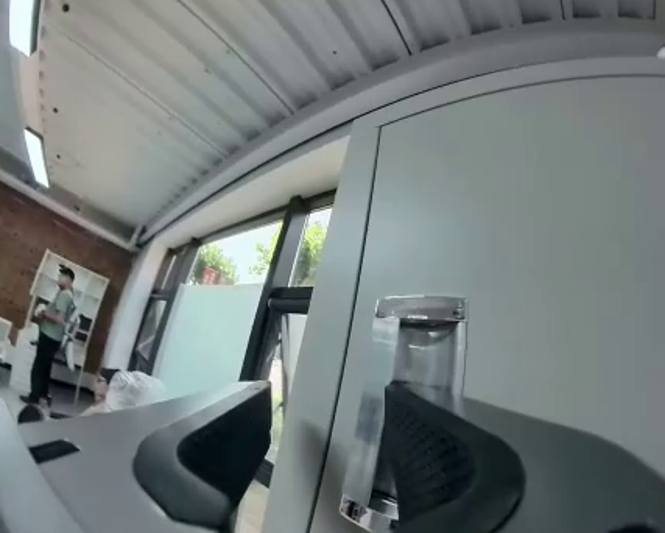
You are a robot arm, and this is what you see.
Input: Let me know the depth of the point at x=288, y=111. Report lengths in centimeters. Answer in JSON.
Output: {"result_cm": 125}
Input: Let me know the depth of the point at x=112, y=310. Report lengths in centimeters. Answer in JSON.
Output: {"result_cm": 286}
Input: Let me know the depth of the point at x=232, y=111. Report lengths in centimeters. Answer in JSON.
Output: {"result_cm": 128}
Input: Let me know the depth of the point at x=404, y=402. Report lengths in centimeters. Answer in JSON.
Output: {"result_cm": 8}
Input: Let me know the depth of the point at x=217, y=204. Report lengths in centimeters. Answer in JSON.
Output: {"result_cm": 179}
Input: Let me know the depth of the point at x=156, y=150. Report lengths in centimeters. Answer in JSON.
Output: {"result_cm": 165}
